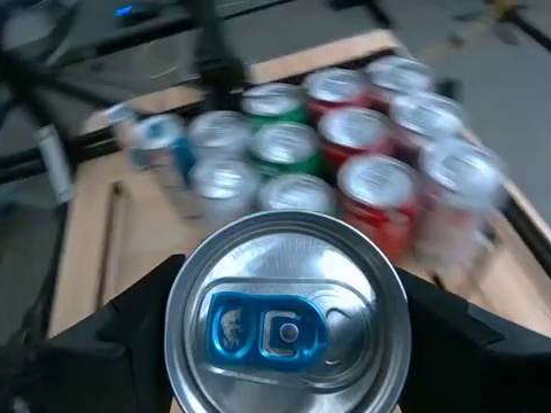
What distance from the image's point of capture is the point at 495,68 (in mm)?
2013

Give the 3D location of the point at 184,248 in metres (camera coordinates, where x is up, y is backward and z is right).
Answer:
(-0.050, -0.440, -0.110)

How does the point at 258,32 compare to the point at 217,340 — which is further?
the point at 258,32

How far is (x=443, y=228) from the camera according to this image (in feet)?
1.05

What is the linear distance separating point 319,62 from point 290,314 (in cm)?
87.2

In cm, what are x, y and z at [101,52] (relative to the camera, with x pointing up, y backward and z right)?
(43.6, -100.9, -49.2)

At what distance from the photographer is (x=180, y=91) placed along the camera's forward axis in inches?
34.96

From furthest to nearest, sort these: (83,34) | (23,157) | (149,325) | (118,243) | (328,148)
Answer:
(83,34) > (23,157) > (118,243) > (328,148) > (149,325)

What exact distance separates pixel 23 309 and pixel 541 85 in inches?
104.31

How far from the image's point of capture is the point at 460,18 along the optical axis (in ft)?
7.61

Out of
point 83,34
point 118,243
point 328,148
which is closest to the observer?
point 328,148

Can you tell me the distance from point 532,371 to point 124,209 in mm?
503

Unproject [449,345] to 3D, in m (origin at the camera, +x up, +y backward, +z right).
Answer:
(-0.025, -0.068, 0.031)

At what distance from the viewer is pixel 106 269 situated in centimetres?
42.3

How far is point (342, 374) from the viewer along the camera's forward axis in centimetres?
7.5

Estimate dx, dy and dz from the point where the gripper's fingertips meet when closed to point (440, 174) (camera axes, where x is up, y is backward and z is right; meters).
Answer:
(0.043, -0.189, 0.125)

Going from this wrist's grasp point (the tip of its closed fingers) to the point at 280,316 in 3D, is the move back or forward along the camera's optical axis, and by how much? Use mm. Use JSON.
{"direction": "back", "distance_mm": 34}

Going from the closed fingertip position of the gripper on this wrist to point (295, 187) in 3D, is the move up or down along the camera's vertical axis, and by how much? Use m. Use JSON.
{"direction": "up", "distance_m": 0.034}

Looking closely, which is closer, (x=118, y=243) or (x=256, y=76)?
(x=118, y=243)

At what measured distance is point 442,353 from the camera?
7.0 cm

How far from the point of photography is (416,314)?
78mm

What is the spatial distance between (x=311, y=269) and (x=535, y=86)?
2.28 meters

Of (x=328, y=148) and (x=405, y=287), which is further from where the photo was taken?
(x=328, y=148)

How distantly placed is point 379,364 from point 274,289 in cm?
2.5

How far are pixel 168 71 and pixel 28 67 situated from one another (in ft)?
6.44

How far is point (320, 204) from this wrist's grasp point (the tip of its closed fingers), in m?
0.19

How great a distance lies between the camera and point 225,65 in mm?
683
